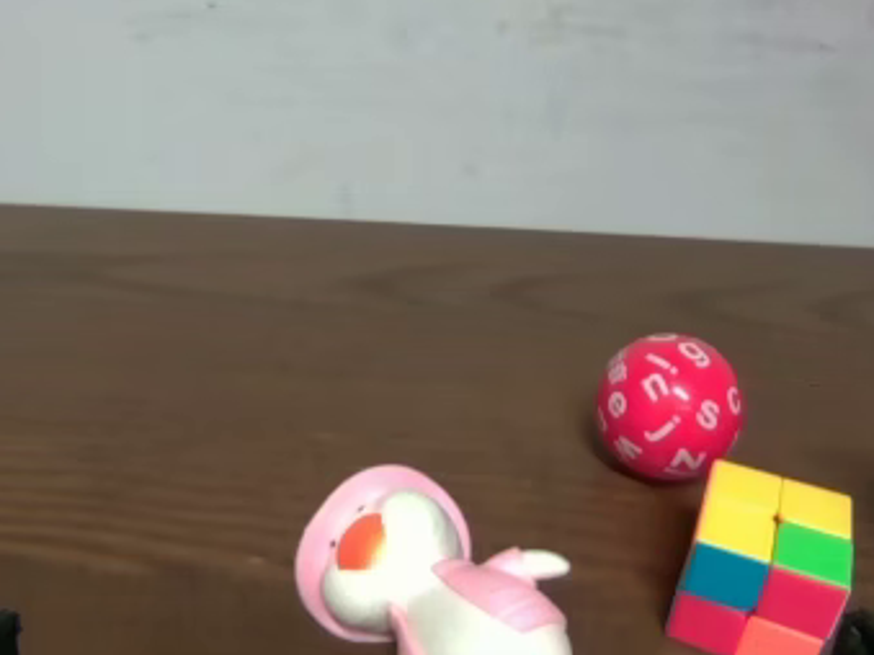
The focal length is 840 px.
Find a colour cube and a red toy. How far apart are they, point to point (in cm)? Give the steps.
Colour cube: at (764, 581), depth: about 27.3 cm
Red toy: at (669, 400), depth: about 34.5 cm
Difference across the image: about 5.7 cm
Depth difference = 34.5 - 27.3 = 7.2 cm
Total distance = sqrt(difference across the image^2 + depth difference^2) = sqrt(5.7^2 + 7.2^2) = 9.2 cm
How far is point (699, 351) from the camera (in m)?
0.36
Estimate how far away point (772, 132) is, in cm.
56.7
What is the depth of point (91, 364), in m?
0.44
